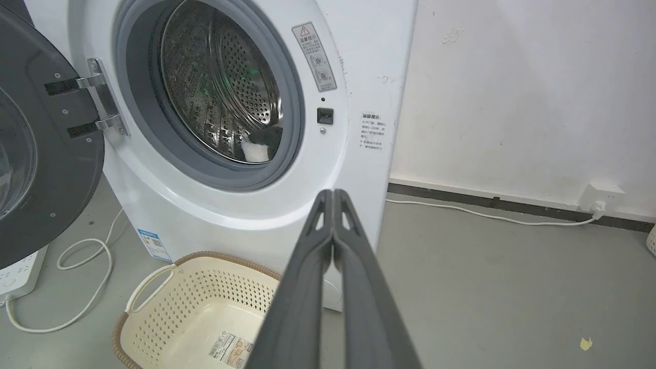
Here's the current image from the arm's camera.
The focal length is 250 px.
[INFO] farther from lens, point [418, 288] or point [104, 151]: point [418, 288]
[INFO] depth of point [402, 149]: 35 in
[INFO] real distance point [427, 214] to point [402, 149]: 10 in
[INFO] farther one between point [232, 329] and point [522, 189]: point [522, 189]
